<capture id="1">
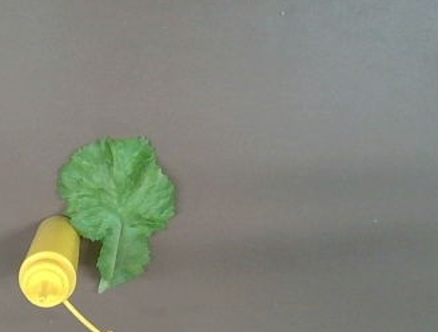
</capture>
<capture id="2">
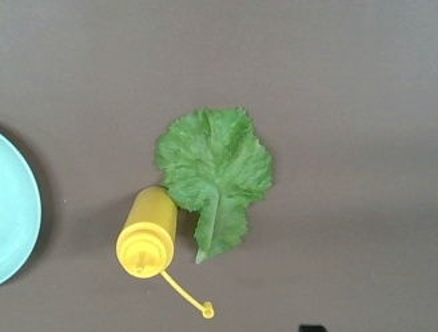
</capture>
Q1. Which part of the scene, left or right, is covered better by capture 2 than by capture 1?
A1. left

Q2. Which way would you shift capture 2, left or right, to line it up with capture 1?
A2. left

